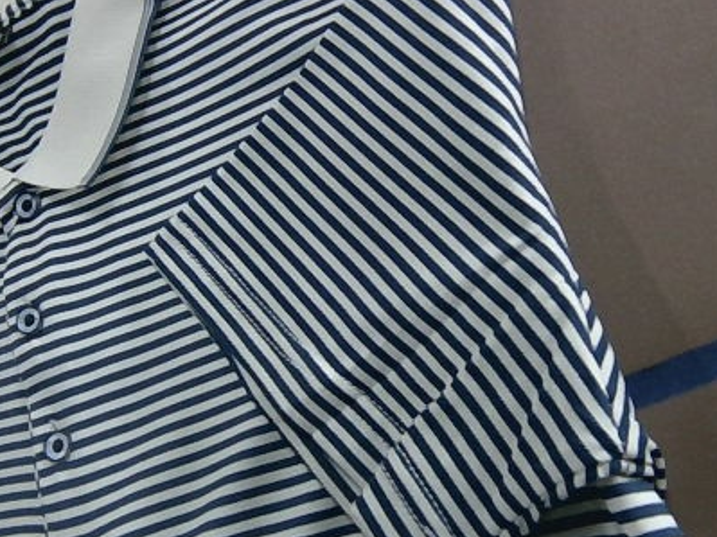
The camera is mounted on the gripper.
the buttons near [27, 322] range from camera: 32.5 cm.
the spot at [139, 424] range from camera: 30.0 cm.
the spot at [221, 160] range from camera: 31.2 cm.
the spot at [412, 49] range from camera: 27.3 cm.
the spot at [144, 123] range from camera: 33.0 cm.
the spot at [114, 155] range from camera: 33.2 cm.
